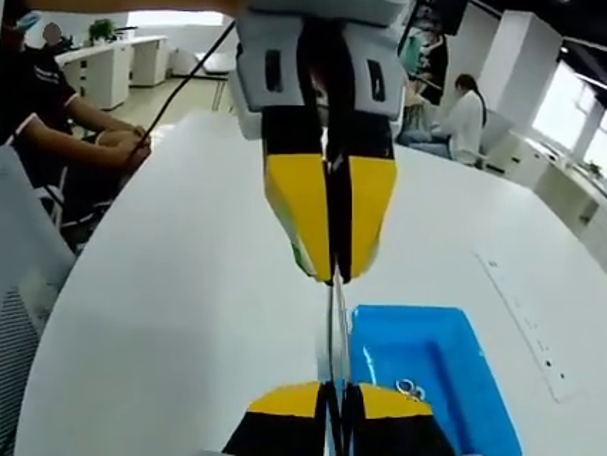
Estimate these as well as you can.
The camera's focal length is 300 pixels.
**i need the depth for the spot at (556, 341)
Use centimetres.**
It's roughly 30.9 centimetres from the lens.

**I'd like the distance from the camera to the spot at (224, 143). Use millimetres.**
573 millimetres, roughly.

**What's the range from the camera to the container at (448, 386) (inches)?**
Looks like 9.4 inches.

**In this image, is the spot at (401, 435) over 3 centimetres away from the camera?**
Yes.

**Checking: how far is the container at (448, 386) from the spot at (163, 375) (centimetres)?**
The distance is about 26.2 centimetres.

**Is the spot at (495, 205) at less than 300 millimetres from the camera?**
No.

